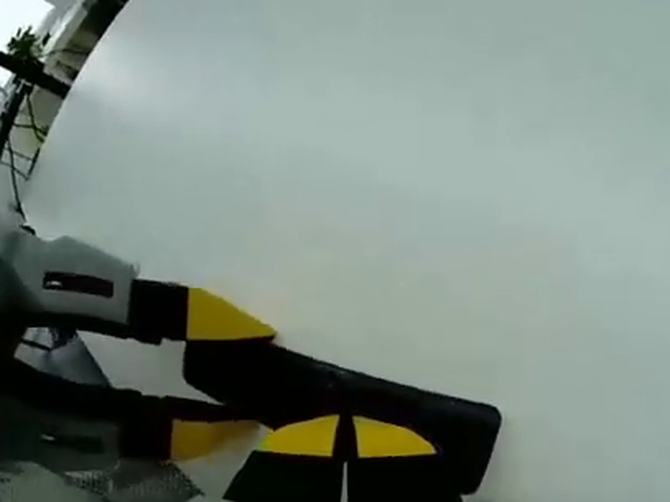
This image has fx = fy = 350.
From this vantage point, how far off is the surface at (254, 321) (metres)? About 0.145 metres
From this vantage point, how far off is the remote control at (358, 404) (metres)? About 0.126 metres
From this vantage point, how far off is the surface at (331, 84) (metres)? About 0.178 metres
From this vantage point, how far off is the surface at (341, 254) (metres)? About 0.154 metres
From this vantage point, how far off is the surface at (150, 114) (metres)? About 0.263 metres
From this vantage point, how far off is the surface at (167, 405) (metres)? About 0.122 metres
